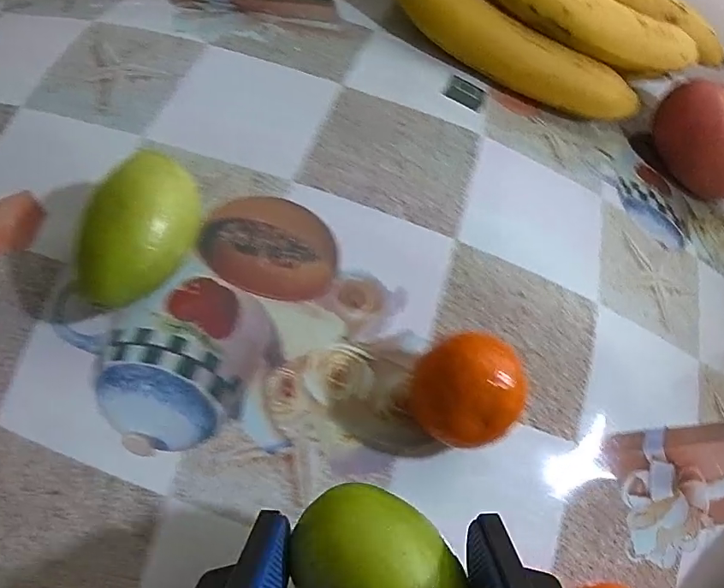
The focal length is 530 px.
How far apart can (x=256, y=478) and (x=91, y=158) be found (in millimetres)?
142

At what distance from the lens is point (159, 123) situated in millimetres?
201

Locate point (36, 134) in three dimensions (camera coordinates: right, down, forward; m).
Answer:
(-0.138, -0.074, 0.188)

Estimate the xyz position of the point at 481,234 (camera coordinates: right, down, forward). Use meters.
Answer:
(0.048, -0.025, 0.209)

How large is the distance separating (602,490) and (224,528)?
139 mm

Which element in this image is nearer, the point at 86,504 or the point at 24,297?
the point at 86,504

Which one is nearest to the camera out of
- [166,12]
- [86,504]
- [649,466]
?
[86,504]

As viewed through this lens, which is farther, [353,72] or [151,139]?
[353,72]

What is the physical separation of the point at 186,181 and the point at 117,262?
3.6cm

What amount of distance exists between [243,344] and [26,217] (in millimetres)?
103

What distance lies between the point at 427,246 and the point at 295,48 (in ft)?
0.402

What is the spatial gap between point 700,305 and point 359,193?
178mm

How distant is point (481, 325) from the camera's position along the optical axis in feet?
0.631

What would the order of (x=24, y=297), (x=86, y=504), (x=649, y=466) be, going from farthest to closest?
(x=649, y=466)
(x=24, y=297)
(x=86, y=504)

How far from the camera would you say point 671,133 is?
25.0 centimetres

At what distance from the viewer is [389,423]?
0.558ft

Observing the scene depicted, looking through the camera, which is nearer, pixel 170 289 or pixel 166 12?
pixel 170 289

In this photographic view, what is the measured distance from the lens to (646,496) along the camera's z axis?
7.01 inches

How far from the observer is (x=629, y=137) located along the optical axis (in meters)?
0.277

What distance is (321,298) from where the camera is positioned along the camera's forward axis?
184mm

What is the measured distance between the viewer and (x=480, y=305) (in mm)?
195

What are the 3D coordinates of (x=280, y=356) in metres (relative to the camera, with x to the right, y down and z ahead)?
(-0.027, 0.020, 0.172)

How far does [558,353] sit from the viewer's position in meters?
0.195
